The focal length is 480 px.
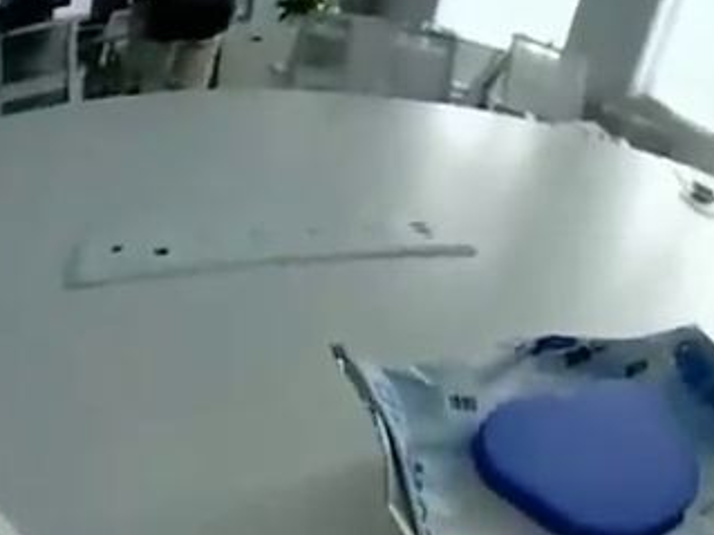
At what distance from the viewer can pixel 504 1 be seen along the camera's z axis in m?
3.26

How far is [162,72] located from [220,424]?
2505 millimetres

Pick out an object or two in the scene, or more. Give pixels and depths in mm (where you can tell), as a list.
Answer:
- long white strip (256, 249): 314 mm
- clear pouch (549, 480)
- white desk (215, 348): 227 mm

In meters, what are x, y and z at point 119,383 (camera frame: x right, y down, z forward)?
(-0.112, 0.048, 0.197)

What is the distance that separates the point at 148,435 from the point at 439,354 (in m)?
0.15

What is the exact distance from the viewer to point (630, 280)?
37.5 cm

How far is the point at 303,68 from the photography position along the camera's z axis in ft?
6.71

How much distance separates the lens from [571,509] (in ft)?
0.41

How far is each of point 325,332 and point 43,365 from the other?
0.498ft

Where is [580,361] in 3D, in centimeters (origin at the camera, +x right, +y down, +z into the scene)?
(10.3, 4.1, 19.8)

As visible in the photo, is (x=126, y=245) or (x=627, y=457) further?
(x=126, y=245)

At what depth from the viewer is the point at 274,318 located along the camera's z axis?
25.3cm

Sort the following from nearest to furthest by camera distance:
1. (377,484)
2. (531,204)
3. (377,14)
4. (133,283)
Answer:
(377,484)
(133,283)
(531,204)
(377,14)

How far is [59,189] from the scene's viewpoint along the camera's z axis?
1.228ft

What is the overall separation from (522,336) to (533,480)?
0.15 m

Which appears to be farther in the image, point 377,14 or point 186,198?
point 377,14

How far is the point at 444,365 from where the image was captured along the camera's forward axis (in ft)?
0.54

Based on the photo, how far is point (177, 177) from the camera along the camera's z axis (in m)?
0.41
